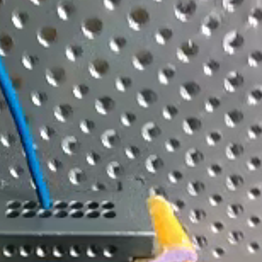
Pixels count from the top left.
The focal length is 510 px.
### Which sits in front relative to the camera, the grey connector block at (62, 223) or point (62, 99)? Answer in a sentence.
Of the grey connector block at (62, 223) and point (62, 99), the lower depth value goes to the grey connector block at (62, 223).

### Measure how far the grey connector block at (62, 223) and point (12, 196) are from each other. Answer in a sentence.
The 3D distance between the grey connector block at (62, 223) and point (12, 196) comes to 1.6 centimetres.

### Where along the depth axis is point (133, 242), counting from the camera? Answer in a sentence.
From where the picture was taken, point (133, 242) is about 11.1 centimetres away.

